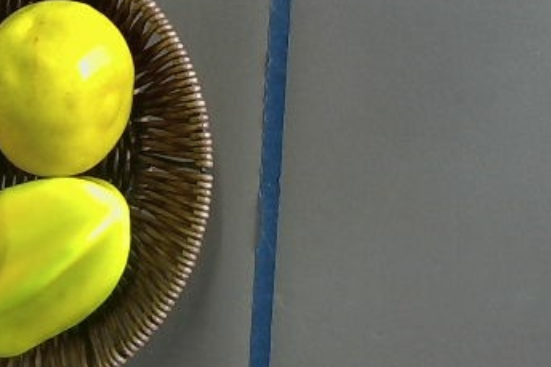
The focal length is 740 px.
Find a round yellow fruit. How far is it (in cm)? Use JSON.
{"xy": [55, 69], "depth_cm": 29.7}
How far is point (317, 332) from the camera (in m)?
0.368
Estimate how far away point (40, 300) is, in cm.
31.0
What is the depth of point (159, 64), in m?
0.341
